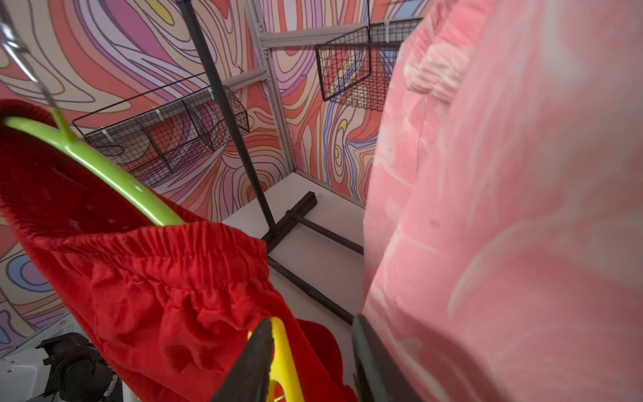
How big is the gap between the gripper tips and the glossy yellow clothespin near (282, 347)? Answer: 2 cm
